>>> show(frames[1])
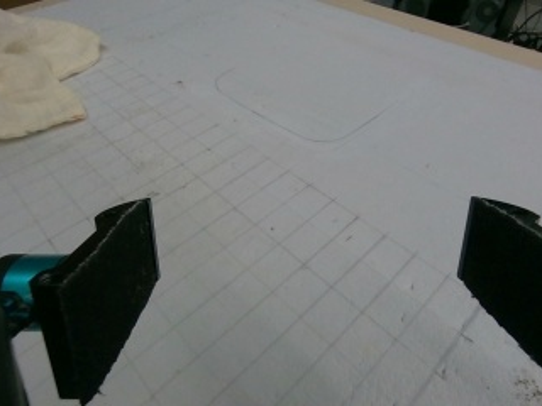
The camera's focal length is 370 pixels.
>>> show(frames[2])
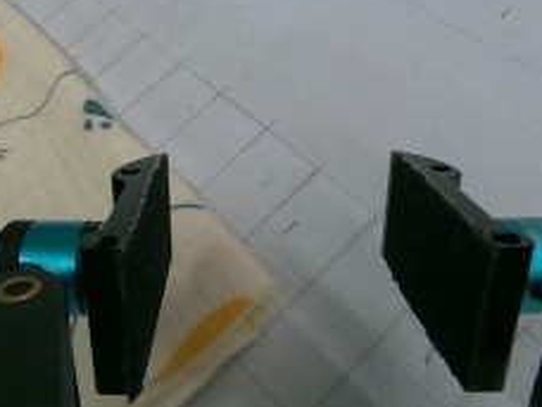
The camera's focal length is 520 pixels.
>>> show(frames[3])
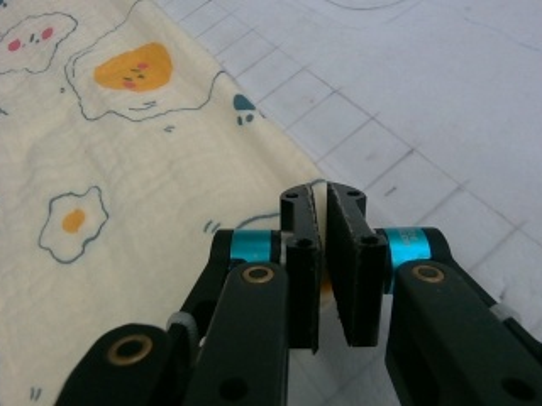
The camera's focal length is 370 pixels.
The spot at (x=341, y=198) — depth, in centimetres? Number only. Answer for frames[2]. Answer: 13.2
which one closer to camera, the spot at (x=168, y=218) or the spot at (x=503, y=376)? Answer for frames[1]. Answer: spot at (x=503, y=376)
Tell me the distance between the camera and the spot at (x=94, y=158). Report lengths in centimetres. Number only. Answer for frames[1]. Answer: 26.6
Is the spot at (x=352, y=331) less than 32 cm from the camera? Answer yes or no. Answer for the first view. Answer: yes
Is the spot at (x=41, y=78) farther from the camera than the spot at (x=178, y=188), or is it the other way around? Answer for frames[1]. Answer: spot at (x=41, y=78)
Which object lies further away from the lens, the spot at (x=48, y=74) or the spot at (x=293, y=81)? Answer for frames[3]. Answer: spot at (x=48, y=74)
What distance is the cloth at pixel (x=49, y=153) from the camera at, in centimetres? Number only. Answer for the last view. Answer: 16.6
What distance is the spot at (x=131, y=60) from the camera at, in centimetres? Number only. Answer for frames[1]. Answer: 37.3
